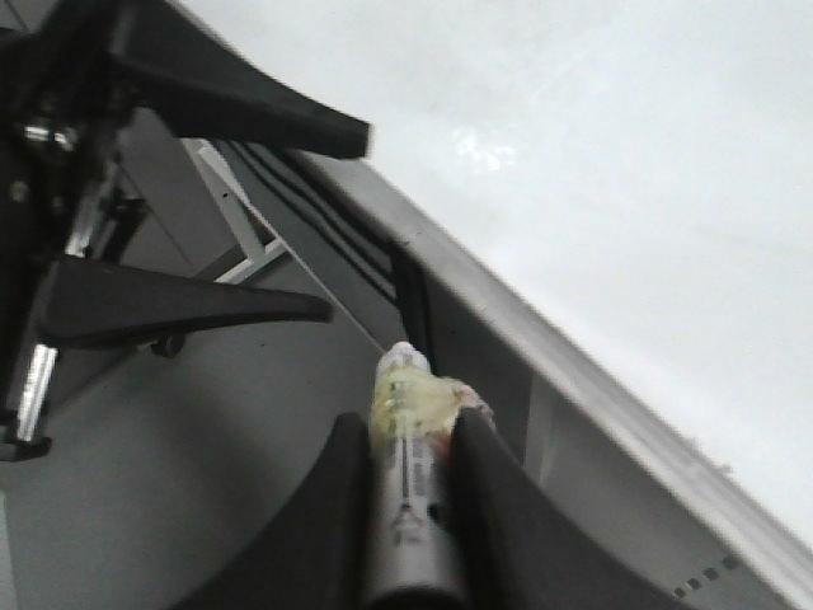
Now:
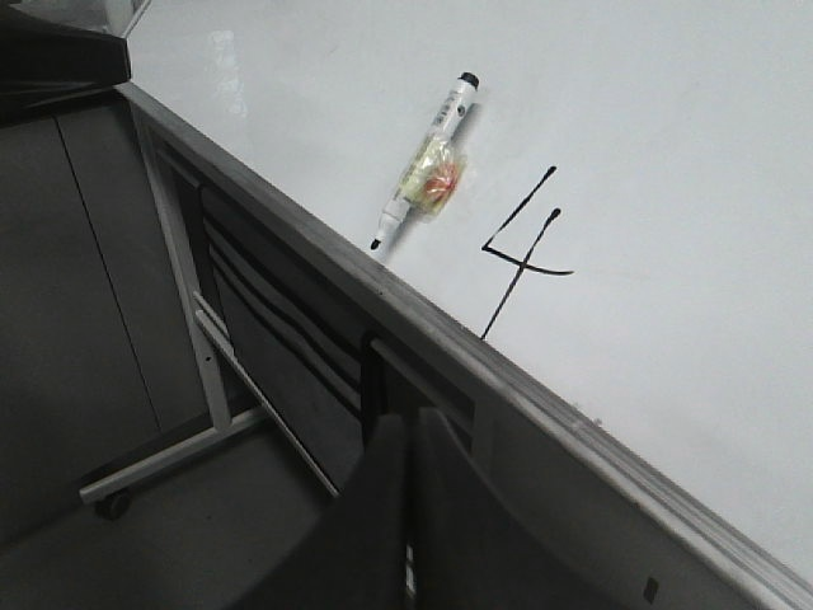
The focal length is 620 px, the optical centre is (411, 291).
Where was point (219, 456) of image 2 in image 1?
[259, 284]
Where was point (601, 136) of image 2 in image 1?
out of view
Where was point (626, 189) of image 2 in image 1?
[784, 105]
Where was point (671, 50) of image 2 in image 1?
out of view
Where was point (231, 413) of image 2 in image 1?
[262, 242]
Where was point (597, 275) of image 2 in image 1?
[729, 248]
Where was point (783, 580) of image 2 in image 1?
out of view
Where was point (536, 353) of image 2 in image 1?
[632, 357]
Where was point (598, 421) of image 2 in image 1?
[728, 468]
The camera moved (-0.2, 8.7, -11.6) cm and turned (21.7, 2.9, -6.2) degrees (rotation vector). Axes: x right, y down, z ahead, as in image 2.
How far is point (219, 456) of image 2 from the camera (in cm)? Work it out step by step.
In image 1: (259, 284)
Lens distortion: small
With the camera's turn undone = (259, 284) rotated by (-21.7, -2.9, 6.2) degrees = (202, 511)
Parallax in y = 511 − 456 = 55 px
Pixels from centre = 511 − 291 = 220 px
Depth = (focal length × move down − pixels from centre × move ahead) ÷ parallax = (620 × 8.7 − 220 × (-11.6)) ÷ 55 = (5394 − (-2552)) ÷ 55 = 7946 ÷ 55 = 144.5 cm
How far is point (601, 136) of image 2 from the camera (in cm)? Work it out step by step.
In image 1: out of view, so can't triangulate
Estimated depth ≈ 35.4 cm
